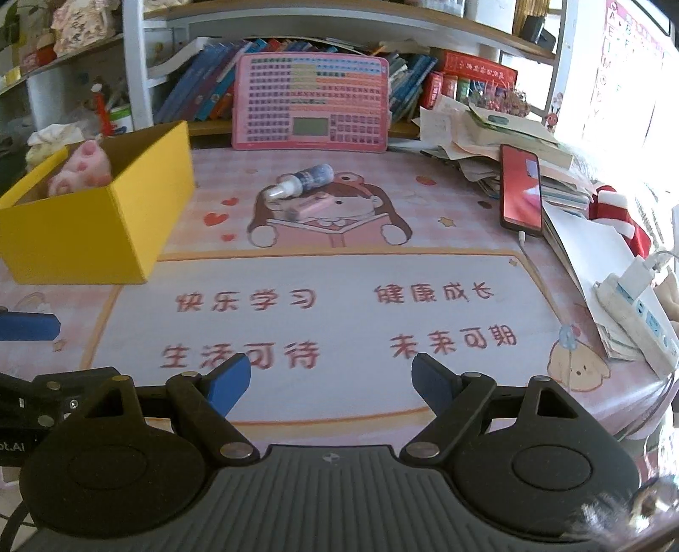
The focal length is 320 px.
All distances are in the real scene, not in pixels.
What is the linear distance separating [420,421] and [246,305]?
7.23 inches

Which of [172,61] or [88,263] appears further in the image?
[172,61]

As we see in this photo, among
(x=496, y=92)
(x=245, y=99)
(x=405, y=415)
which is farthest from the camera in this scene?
(x=496, y=92)

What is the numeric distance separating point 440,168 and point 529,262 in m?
0.296

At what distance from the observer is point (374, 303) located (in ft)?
0.992

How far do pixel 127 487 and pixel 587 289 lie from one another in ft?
1.519

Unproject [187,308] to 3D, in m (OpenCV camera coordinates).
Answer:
(-0.136, 0.024, 0.283)

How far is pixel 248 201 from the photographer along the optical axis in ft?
1.419

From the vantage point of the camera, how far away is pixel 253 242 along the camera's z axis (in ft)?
1.185

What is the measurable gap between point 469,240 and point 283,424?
1.081 feet

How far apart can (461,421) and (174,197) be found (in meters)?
0.411

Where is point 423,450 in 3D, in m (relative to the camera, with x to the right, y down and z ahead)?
(0.019, 0.033, 0.055)

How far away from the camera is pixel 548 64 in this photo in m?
0.482

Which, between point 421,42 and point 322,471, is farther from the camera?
point 421,42

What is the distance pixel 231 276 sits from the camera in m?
0.318

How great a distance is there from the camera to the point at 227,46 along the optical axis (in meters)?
0.524

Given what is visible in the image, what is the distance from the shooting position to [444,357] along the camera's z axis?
0.259 meters

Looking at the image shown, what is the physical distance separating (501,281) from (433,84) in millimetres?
523

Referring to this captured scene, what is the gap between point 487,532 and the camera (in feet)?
0.109

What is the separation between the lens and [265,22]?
1.997 feet

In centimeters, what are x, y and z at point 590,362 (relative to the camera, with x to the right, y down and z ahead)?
(28.7, 8.7, 25.2)

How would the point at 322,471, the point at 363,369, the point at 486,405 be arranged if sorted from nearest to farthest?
the point at 322,471
the point at 486,405
the point at 363,369
